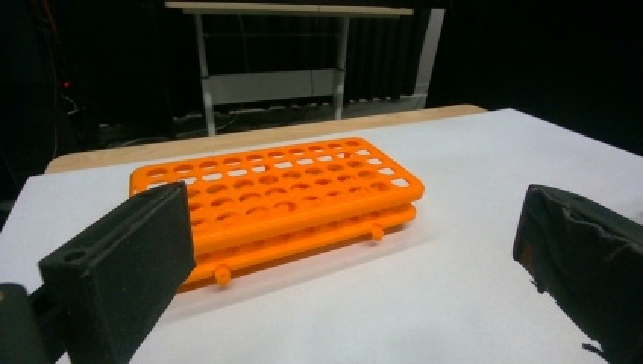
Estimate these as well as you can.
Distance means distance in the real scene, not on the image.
The distance from point (329, 202) to point (561, 85) is 1115mm.
The picture puts point (329, 202) at a depth of 271mm.
A string stretched from point (320, 179) to point (382, 200) would measure 60mm.
